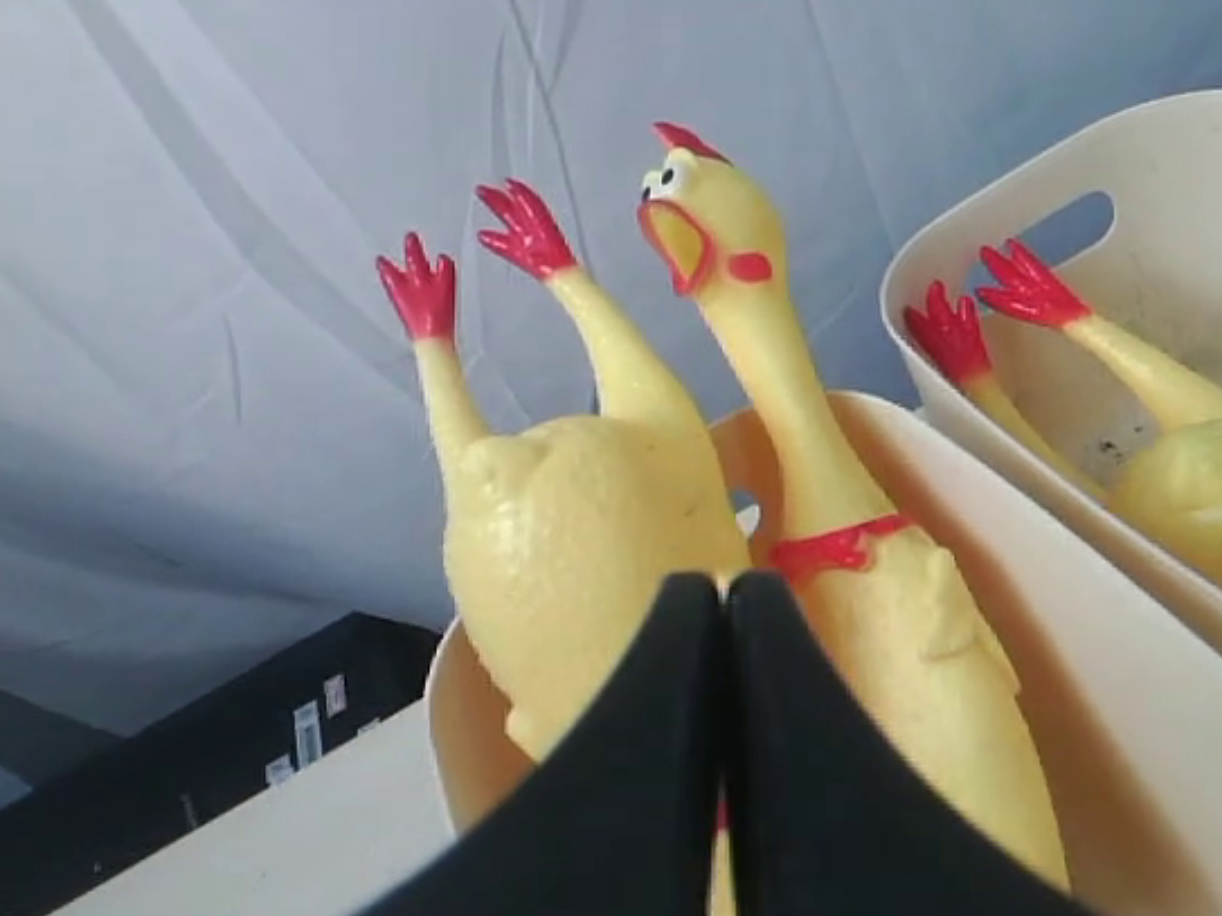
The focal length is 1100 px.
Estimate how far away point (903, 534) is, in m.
0.333
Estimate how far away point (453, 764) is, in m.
0.316
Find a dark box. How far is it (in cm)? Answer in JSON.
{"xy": [203, 768], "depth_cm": 84.2}
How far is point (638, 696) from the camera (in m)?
0.089
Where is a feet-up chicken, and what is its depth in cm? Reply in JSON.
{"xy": [588, 527], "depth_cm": 29.2}
